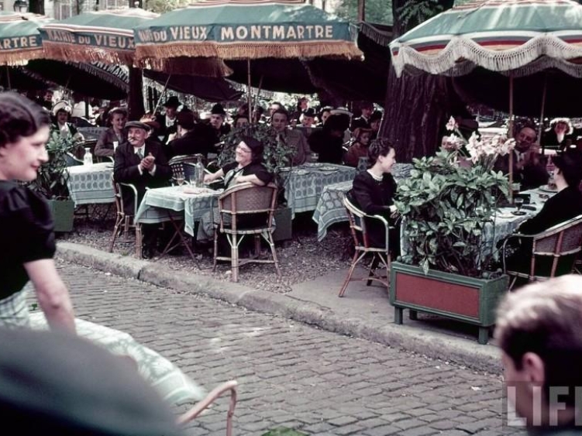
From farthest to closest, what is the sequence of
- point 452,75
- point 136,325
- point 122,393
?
point 452,75 > point 136,325 > point 122,393

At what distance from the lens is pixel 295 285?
28.6 ft

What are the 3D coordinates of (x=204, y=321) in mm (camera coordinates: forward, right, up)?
(7593, -739, -892)

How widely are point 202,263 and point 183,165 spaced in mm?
2406

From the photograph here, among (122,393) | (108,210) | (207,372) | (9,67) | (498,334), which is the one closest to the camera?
(122,393)

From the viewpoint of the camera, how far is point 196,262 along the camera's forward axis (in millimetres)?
9704

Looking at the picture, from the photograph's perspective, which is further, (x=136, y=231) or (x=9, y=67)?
(x=9, y=67)

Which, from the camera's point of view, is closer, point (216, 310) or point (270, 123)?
point (216, 310)

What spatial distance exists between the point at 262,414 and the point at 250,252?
4705mm

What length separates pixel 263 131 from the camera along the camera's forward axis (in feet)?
36.1

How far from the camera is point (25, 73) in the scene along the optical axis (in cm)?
2078

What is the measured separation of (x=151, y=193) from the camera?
9544 mm

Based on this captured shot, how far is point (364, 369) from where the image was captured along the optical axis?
6352mm

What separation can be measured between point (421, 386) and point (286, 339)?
144cm

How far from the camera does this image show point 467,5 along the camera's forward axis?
8.38 metres

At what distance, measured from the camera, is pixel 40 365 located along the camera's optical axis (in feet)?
3.22

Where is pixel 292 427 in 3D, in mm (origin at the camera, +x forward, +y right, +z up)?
(5156, 9, -1220)

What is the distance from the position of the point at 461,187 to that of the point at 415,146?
428 cm

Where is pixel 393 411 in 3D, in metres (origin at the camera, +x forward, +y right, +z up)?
(5.45, 0.63, -1.19)

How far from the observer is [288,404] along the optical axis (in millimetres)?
5555

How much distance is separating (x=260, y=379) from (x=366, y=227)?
2.55 m

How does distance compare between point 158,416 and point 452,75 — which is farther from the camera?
point 452,75

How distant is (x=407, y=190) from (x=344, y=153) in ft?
23.0
